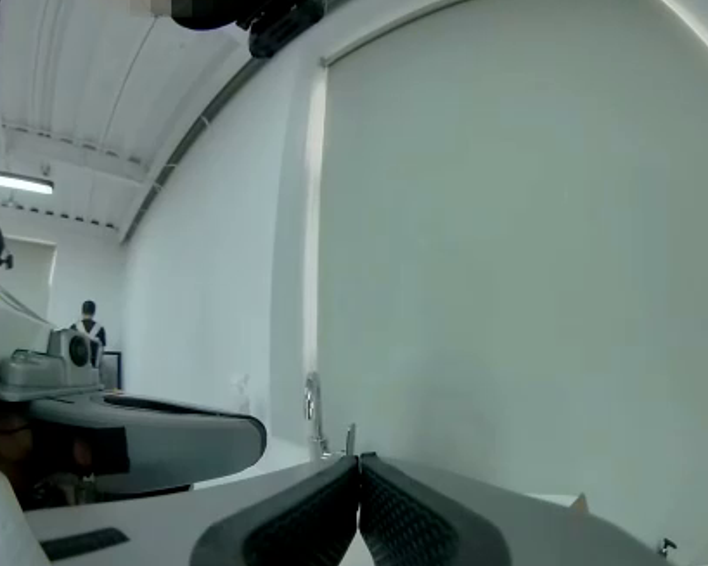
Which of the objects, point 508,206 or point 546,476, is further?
point 508,206

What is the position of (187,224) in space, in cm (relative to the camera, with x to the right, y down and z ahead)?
(-102.2, -38.4, 148.3)

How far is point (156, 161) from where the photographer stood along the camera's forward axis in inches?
81.70

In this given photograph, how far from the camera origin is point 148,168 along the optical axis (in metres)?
2.258

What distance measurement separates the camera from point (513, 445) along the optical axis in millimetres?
486

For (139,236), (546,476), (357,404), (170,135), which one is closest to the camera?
(546,476)

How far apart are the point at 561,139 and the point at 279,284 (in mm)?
944

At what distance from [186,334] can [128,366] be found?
5.488 ft

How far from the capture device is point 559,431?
437 mm

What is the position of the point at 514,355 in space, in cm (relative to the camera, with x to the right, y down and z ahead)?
(38.3, 16.5, 54.2)

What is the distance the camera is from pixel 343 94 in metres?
1.155

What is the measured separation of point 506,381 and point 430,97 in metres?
0.980

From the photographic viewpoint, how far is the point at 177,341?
1257mm

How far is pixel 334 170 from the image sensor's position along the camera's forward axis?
104.5cm

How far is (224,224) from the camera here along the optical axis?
114.0 cm

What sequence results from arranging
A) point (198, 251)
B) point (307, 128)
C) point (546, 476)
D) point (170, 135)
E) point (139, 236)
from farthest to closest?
point (139, 236) → point (170, 135) → point (198, 251) → point (307, 128) → point (546, 476)

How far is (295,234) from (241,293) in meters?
0.287

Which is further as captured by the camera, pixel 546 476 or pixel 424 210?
pixel 424 210

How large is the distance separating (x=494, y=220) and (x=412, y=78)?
73.5cm

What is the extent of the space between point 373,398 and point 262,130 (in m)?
1.236

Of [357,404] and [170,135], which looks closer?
[357,404]

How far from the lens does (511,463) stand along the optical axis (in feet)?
1.558

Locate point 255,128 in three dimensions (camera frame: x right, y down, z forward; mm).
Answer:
(-485, -771, 1194)
